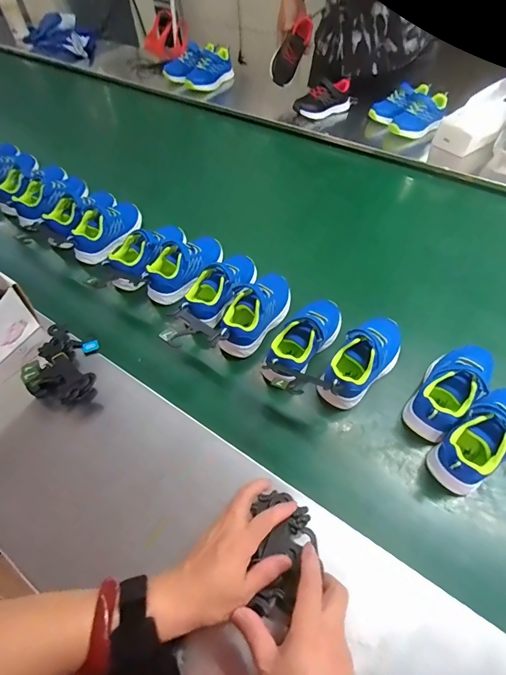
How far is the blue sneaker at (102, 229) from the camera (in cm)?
74.5
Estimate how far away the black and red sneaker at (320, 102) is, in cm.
98.0
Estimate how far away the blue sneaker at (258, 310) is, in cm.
59.8
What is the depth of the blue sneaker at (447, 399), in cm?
50.6
